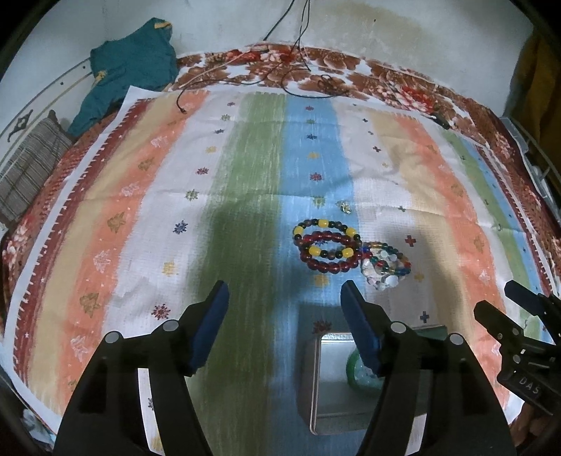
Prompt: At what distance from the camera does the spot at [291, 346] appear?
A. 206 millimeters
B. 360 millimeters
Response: A. 206 millimeters

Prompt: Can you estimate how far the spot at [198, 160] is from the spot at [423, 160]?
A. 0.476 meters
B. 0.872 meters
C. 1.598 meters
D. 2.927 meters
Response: A. 0.476 meters

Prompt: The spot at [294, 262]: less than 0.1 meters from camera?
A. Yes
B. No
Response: B. No

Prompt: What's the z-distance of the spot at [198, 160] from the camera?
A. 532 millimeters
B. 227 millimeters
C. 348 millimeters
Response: C. 348 millimeters

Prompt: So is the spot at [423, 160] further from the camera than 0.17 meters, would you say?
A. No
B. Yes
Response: B. Yes

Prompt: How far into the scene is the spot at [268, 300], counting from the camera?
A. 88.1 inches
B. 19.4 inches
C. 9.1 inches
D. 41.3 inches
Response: C. 9.1 inches

